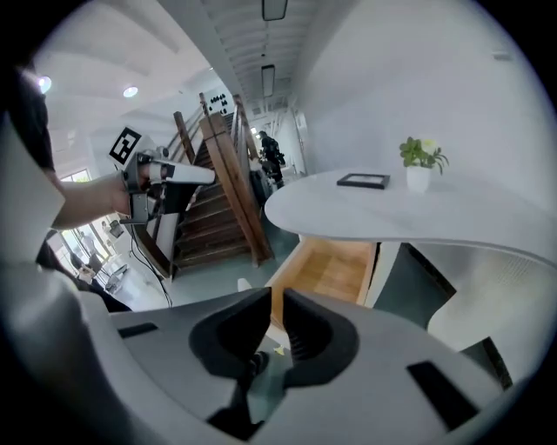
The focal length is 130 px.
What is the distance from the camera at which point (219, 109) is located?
4187mm

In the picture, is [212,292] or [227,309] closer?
[227,309]

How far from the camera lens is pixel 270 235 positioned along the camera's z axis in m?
1.632

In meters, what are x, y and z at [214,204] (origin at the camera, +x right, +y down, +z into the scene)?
(-0.935, -0.255, 1.732)

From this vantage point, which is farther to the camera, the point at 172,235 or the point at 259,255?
the point at 172,235

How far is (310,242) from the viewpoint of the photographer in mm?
453

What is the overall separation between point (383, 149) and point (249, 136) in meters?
2.395

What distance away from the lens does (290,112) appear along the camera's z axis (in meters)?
3.104

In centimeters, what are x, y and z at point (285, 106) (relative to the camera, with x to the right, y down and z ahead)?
(16.8, -352.8, 318.7)

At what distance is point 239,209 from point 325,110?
190.6cm

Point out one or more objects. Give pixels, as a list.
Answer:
- thin dark cable (140, 253)

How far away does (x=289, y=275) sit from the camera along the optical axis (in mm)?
375

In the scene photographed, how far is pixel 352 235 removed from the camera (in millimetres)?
203

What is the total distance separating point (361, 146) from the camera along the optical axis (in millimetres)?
1141

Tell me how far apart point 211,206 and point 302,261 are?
5.662 ft

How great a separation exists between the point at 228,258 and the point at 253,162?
172.4 centimetres

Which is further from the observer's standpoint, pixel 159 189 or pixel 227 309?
pixel 159 189

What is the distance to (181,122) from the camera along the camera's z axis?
1.941 m
